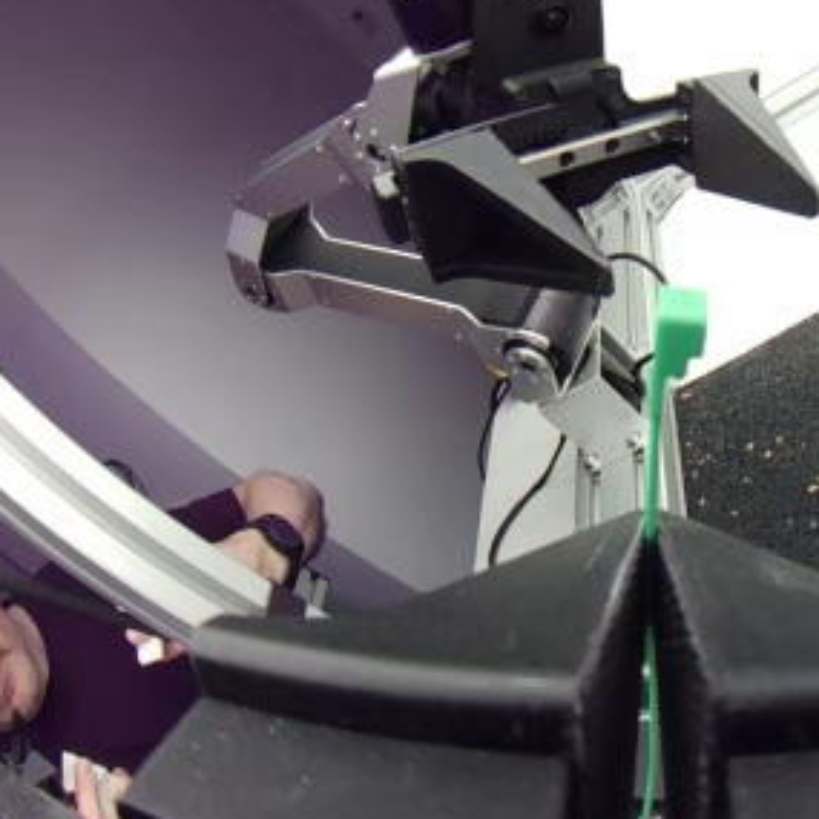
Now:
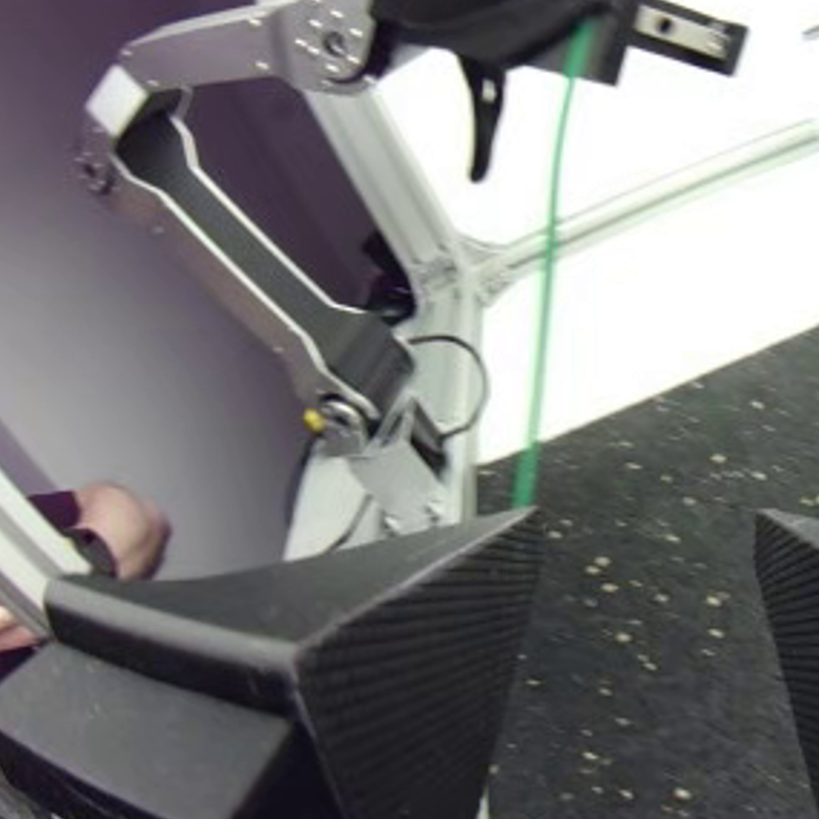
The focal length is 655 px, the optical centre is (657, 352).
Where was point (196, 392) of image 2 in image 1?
[371, 354]
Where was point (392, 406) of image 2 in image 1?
[580, 340]
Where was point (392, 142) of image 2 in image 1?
hidden
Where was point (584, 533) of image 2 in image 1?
[799, 448]
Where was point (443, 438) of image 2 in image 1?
[637, 365]
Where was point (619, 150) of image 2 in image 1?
[768, 45]
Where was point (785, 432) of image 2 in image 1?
out of view
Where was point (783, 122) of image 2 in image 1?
out of view
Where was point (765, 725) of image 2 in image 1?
out of view
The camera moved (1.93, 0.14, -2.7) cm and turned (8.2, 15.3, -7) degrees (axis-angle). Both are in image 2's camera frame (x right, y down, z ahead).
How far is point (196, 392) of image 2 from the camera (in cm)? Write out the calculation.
Match in image 1: (371, 354)
Lens distortion: too large to triangulate
Depth by eye ~ 154.0 cm
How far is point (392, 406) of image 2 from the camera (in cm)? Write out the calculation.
Match in image 1: (580, 340)
Lens distortion: too large to triangulate
Depth by eye ~ 45.9 cm
